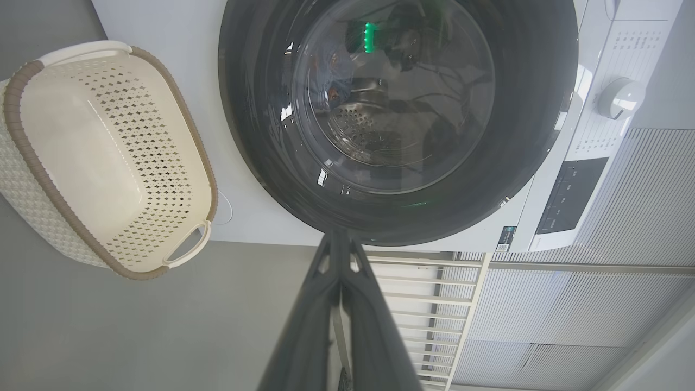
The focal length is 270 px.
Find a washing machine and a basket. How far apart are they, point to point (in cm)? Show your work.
Washing machine: pixel (392, 113), depth ≈ 42.1 cm
Basket: pixel (107, 180), depth ≈ 42.6 cm
Offset across the image ≈ 47.2 cm
Depth offset = 42.6 - 42.1 = 0.5 cm
Straight-line distance = sqrt(offset across the image^2 + depth offset^2) = sqrt(47.2^2 + 0.5^2) = 47.2 cm
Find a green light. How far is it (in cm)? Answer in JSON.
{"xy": [370, 26], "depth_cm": 36.3}
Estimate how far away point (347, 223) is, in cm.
45.9
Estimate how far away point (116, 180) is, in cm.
44.1
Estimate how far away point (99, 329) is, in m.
0.401
